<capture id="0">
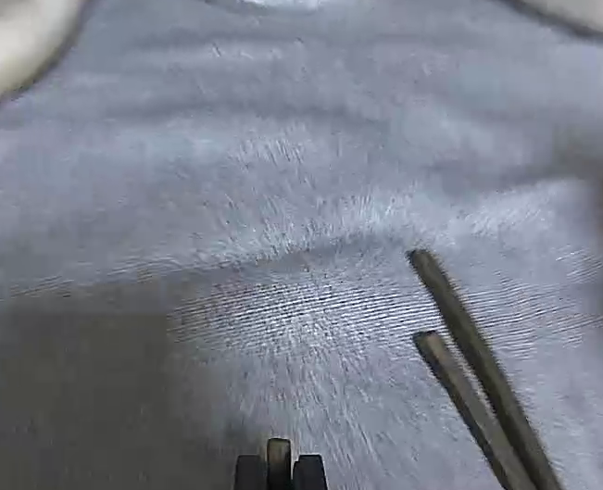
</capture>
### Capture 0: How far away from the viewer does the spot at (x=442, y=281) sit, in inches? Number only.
8.0

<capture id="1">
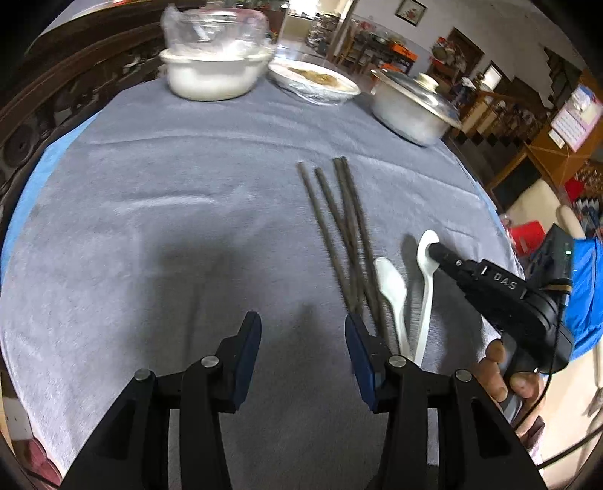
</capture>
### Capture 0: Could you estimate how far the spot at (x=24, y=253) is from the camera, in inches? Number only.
7.5

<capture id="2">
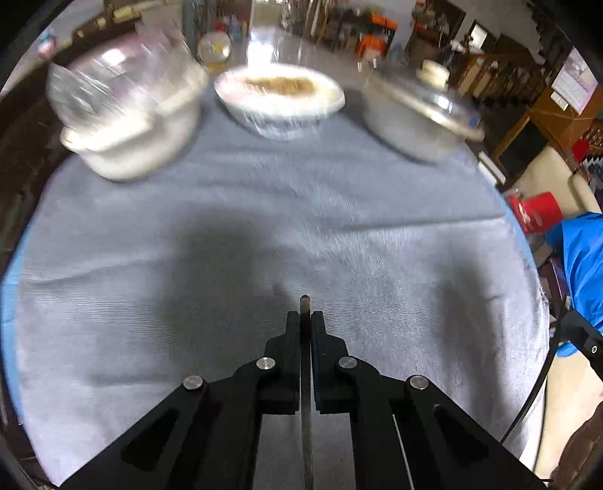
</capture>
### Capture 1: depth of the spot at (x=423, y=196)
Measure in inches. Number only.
11.9

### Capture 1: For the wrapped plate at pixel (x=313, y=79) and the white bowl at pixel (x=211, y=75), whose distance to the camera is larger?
wrapped plate

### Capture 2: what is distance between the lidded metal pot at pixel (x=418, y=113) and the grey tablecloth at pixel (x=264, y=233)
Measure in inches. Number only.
10.4

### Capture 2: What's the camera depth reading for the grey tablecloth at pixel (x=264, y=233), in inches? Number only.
7.9

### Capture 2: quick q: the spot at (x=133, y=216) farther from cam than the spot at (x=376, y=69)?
no

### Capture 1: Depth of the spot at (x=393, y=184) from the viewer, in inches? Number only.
11.4

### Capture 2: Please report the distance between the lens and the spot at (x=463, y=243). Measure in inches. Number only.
9.8

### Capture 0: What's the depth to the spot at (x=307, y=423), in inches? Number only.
6.5

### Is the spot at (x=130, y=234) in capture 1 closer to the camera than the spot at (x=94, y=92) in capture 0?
yes

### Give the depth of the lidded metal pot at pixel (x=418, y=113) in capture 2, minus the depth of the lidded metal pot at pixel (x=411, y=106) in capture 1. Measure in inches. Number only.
-3.1

